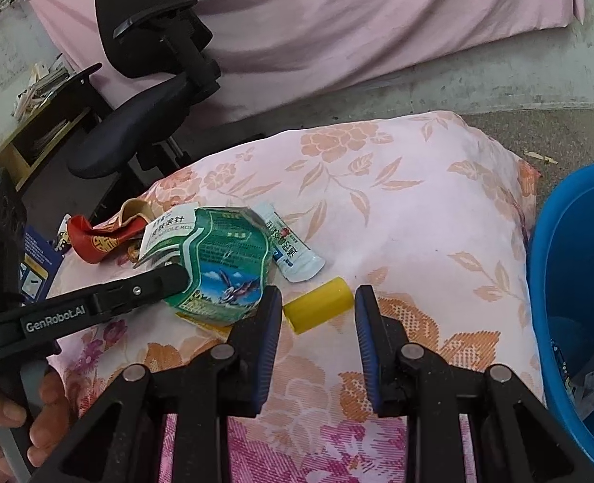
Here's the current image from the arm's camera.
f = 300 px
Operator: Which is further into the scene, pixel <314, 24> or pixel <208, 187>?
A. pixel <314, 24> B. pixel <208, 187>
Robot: A
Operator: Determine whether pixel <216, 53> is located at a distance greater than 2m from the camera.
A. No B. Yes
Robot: A
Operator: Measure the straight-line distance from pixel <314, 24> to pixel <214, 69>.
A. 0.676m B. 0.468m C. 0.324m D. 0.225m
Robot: C
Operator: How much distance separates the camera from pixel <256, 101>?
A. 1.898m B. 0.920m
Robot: B
